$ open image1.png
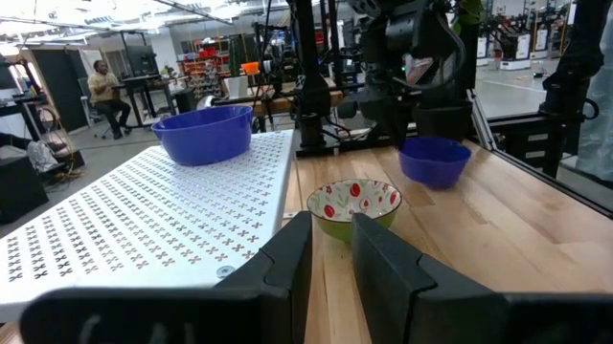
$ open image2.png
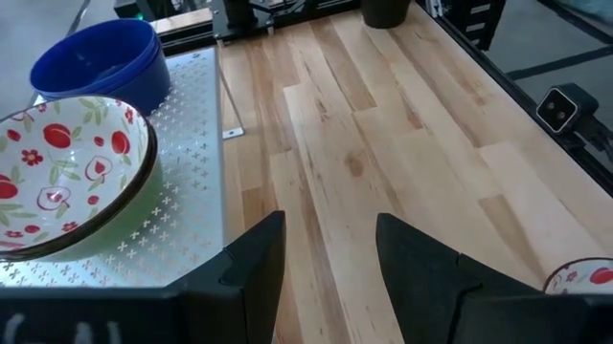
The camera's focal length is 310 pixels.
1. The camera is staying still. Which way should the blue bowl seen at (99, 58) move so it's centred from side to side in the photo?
Right
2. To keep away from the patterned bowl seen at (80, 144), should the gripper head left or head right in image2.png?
Right
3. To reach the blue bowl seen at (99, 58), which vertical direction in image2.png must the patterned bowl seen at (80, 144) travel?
Up
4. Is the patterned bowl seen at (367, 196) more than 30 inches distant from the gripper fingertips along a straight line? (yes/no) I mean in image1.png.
No
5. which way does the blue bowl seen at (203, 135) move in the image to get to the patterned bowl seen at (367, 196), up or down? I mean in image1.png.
Down
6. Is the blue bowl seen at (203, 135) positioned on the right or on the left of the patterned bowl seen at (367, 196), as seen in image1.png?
Left
